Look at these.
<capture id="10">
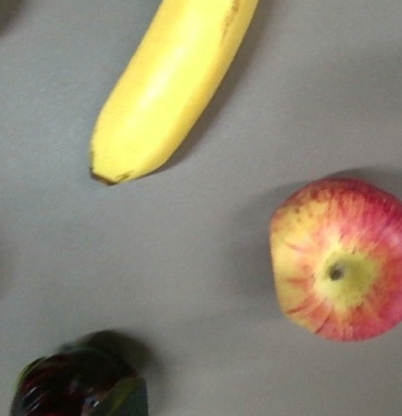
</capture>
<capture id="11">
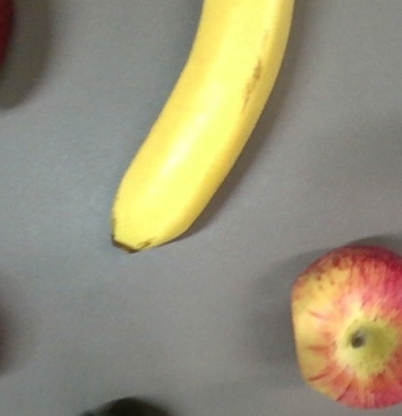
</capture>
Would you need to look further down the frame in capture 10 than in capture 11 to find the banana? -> no
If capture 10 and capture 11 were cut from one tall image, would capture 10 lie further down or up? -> down
